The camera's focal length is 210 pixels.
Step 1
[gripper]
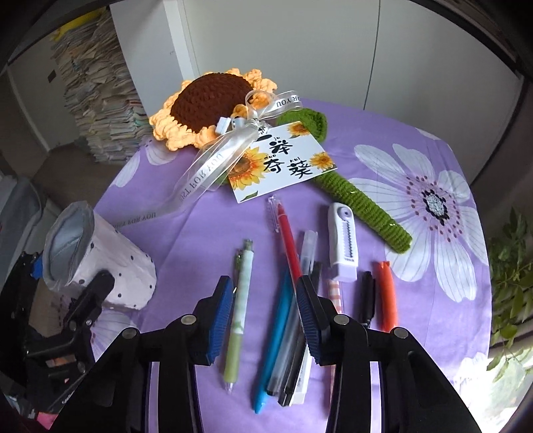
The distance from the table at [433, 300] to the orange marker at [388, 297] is 6.5 cm.
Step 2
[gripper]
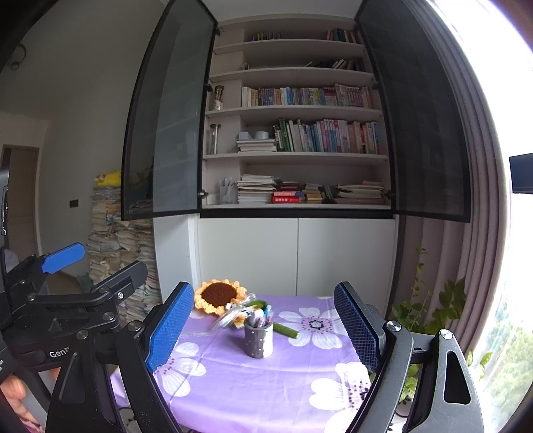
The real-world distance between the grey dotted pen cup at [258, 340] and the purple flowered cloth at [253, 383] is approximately 10.7 cm.
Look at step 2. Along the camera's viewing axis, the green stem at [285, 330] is 53.7 cm out.
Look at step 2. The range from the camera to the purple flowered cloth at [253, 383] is 34.9 cm.
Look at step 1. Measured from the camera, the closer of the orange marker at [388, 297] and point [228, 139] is the orange marker at [388, 297].
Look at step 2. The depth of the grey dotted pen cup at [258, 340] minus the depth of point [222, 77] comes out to -53.8 cm.
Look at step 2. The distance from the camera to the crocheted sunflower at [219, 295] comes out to 66.6 cm.
